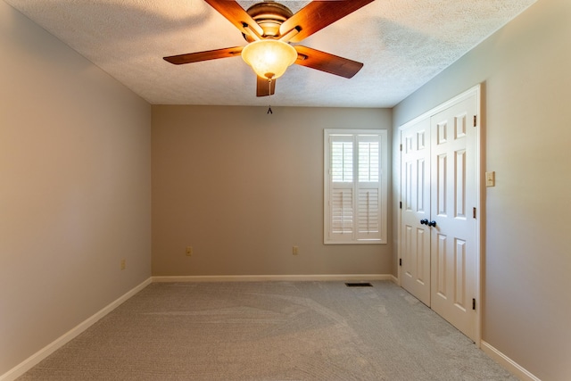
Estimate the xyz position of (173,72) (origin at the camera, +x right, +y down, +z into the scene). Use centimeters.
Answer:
(-114, -120, 282)

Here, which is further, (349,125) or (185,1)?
(349,125)

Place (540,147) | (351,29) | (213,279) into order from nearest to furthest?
1. (540,147)
2. (351,29)
3. (213,279)

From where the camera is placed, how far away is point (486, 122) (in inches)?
86.0

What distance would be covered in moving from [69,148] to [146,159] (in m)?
1.36

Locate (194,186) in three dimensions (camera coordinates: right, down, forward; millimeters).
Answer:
(-1279, -50, 3857)

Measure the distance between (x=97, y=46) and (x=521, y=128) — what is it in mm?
3337

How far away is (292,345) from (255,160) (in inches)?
94.3

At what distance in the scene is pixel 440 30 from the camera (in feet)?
6.89

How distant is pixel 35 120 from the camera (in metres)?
2.03

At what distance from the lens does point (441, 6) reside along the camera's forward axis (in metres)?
1.84

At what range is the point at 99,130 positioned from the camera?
2738mm

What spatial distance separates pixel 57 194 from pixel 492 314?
11.7ft

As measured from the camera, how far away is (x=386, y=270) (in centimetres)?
394

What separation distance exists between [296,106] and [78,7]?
2557 millimetres

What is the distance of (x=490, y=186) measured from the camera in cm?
215

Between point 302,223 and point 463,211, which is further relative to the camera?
point 302,223

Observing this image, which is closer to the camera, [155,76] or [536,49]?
[536,49]

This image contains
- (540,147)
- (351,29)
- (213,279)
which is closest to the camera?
(540,147)

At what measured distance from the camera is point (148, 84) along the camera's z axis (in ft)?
10.2

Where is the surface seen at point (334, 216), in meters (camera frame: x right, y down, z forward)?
(0.69, 0.37, 3.92)

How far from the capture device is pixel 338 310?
2895 millimetres

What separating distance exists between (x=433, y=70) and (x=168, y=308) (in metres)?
3.69
